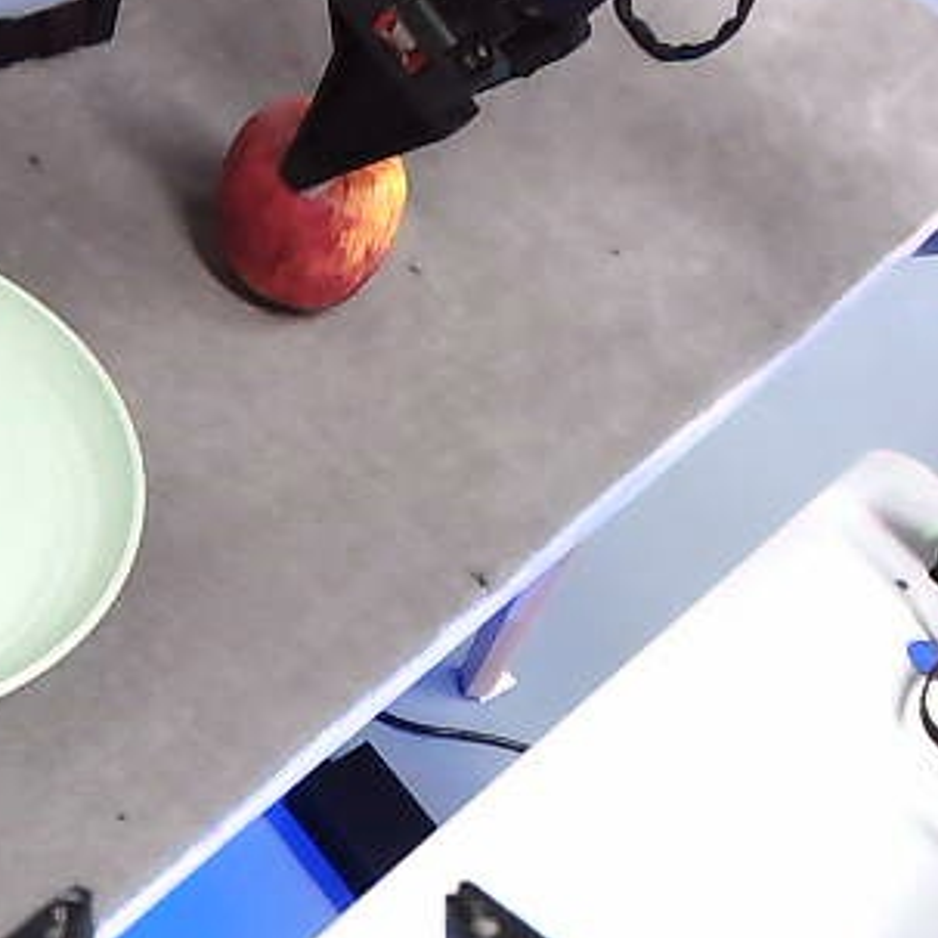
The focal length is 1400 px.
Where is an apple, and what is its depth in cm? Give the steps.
Location: (304, 246)
Endpoints: (227, 161), (383, 261)
Span in the image = √((383 − 227)² + (261 − 161)²) = 185 px
Actual span ≈ 7.0 cm
Distance from the camera = focal length × actual span / span in the image = 1400 × 7.0 / 185 = 53.0 cm
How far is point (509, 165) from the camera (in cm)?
66.5
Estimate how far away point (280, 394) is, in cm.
54.2
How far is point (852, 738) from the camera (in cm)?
53.4
